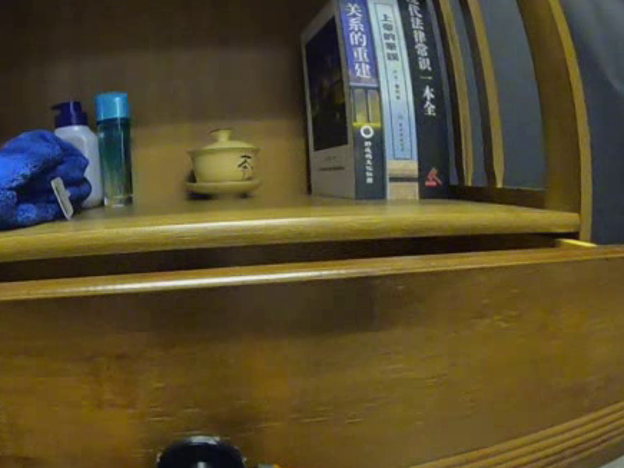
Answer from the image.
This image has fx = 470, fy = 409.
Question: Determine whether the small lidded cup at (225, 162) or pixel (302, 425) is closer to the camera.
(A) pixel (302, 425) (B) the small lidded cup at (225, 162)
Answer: A

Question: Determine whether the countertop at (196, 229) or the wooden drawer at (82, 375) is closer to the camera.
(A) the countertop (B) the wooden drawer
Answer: B

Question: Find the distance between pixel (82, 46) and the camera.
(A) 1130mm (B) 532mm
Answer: B

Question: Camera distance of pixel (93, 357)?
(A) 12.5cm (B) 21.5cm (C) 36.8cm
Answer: A

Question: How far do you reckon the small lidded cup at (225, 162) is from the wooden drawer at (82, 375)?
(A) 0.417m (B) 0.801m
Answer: A

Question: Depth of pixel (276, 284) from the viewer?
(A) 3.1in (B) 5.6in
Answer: B

